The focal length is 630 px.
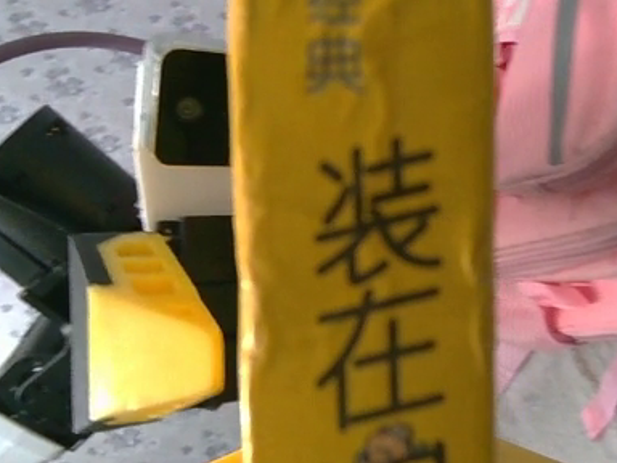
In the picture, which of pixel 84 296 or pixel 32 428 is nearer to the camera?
pixel 84 296

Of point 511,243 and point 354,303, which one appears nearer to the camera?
point 354,303

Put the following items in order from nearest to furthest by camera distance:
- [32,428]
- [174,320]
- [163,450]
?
[174,320]
[32,428]
[163,450]

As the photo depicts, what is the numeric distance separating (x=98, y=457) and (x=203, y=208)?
2.195 feet

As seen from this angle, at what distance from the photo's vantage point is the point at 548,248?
0.311 m

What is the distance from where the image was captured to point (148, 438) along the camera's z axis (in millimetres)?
801

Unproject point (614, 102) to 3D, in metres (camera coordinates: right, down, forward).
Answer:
(0.134, -0.057, 0.261)

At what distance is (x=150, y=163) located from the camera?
0.221m

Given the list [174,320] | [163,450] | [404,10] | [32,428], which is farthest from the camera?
[163,450]

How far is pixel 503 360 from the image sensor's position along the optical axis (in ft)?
1.880

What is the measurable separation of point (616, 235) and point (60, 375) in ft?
0.881

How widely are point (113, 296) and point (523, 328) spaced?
0.314 meters

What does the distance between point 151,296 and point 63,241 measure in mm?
137

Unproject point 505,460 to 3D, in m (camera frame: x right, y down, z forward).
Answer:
(0.025, 0.029, 0.077)

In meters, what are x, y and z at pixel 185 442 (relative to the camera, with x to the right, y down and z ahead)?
(-0.151, 0.263, 0.804)

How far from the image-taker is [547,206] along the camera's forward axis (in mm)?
316

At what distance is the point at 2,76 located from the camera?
2.707 feet

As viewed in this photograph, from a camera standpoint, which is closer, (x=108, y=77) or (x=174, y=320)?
(x=174, y=320)

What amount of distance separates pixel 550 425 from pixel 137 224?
1.118 ft

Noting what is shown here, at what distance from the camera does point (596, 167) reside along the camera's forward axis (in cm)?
27.2

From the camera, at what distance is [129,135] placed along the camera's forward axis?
82.2cm

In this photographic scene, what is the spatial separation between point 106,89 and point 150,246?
2.282 feet

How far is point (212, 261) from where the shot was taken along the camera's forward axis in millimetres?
226
